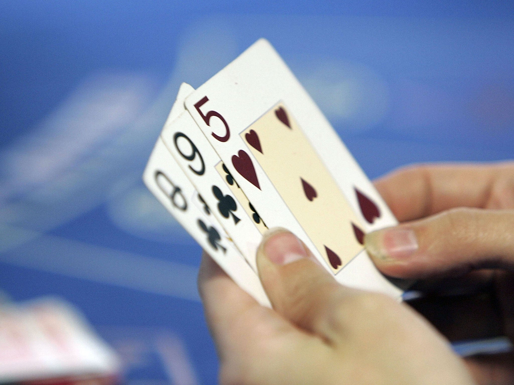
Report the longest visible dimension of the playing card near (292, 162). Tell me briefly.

I'd guess 0.082m.

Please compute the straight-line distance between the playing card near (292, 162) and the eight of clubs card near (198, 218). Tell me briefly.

Looks like 0.033m.

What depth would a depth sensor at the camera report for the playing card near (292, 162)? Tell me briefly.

Approximately 0.201m.

